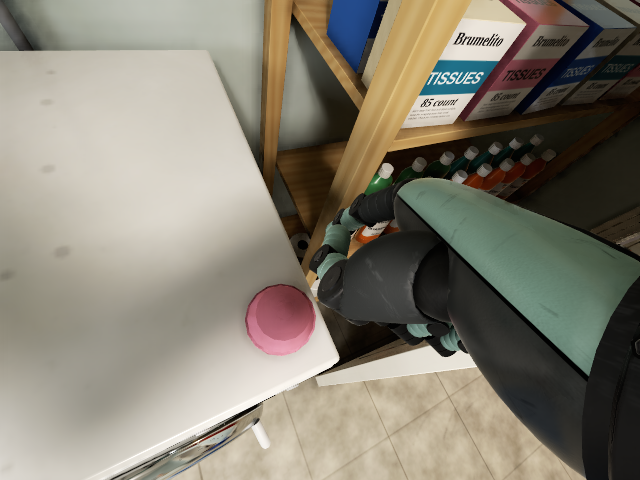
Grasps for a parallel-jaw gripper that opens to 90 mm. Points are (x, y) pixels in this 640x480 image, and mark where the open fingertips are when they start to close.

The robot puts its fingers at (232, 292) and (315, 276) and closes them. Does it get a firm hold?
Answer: No

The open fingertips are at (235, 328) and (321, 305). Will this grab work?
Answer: Yes

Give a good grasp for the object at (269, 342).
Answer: [[237, 302], [322, 337]]

